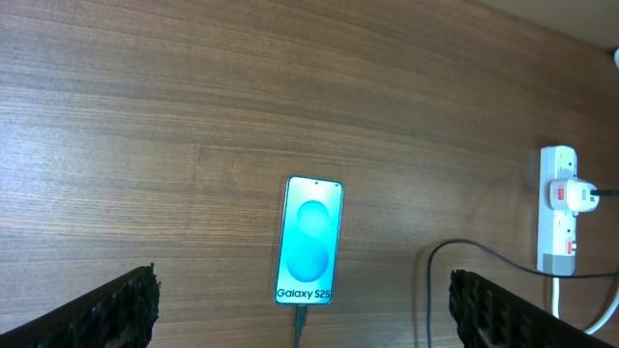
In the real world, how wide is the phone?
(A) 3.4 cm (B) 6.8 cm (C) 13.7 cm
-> (B)
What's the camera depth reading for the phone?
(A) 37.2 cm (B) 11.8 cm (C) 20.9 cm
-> (A)
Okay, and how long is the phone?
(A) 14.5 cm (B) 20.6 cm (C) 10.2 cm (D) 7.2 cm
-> (A)
